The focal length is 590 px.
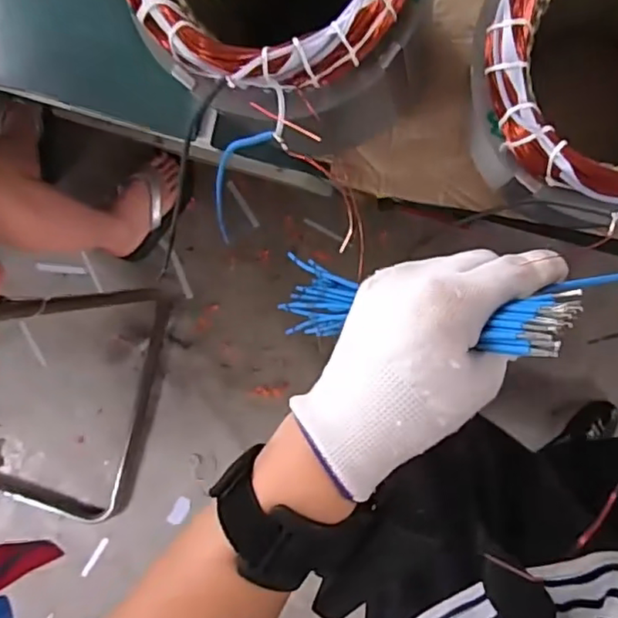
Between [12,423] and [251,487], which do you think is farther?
[12,423]

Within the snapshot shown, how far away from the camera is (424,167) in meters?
0.425

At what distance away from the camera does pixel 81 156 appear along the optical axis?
1366mm

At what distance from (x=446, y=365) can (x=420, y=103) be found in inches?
9.85

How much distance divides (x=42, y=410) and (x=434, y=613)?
1254 mm

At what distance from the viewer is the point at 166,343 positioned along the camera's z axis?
1.354 meters

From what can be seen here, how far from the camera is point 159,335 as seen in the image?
1350 mm

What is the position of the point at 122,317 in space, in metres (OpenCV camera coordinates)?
(-0.381, 0.023, 1.364)

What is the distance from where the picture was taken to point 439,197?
424 millimetres

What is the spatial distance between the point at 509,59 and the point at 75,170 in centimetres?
126.2

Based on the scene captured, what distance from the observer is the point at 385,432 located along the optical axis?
9.41 inches

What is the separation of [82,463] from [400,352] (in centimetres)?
135.8

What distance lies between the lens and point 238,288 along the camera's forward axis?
132.9 centimetres

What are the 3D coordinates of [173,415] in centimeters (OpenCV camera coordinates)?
(-27.5, 23.7, 135.9)

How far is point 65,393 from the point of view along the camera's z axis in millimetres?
1451

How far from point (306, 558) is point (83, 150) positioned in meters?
1.277

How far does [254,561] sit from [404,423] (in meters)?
0.085

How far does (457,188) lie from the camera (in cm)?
41.8

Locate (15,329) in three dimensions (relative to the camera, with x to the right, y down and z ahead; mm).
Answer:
(-620, 49, 1429)
